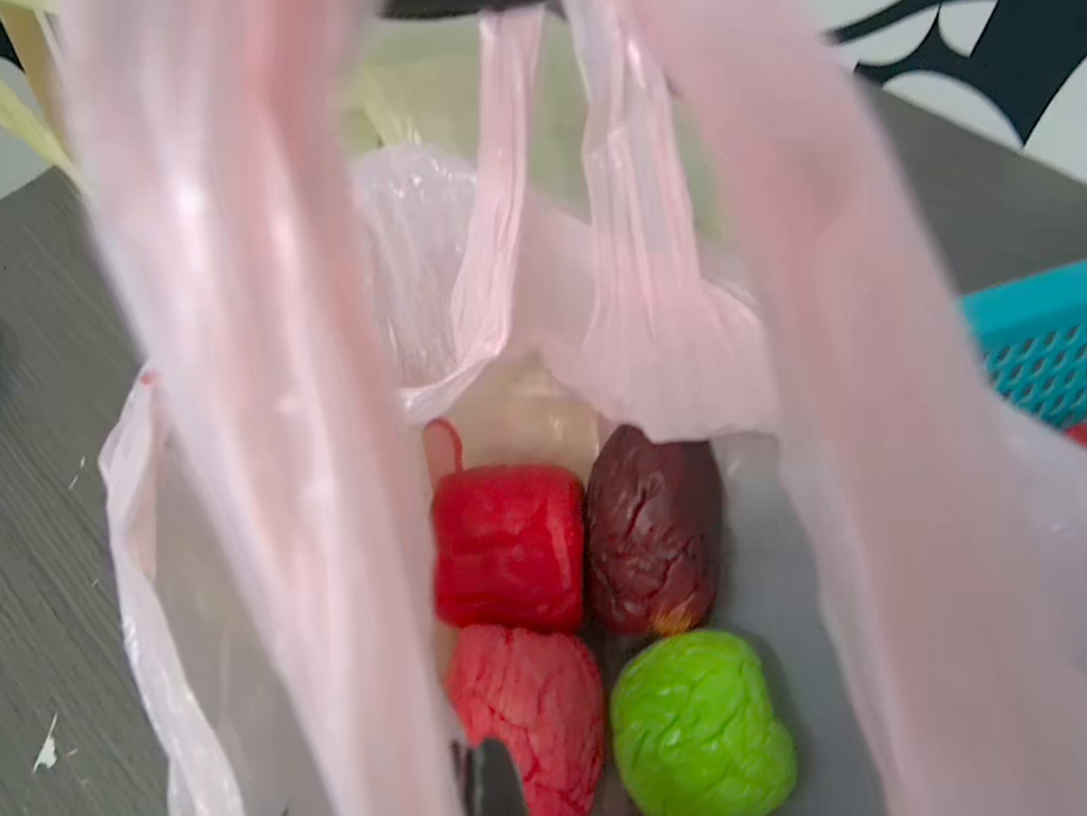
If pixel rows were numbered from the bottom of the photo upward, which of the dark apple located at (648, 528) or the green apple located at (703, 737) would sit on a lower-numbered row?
the green apple

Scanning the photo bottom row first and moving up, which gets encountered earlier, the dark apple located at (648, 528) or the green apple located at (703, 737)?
the green apple

